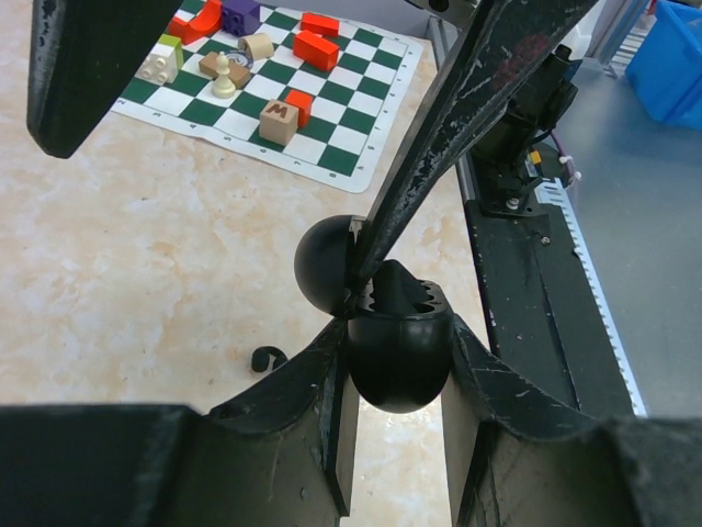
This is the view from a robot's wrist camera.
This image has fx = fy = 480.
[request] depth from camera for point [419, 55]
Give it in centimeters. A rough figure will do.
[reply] 66 cm, roughly.
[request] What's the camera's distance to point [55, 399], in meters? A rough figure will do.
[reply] Around 0.32 m.
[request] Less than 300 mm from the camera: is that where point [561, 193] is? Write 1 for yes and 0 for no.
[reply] 0
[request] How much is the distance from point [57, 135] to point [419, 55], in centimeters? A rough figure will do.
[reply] Around 64 cm.
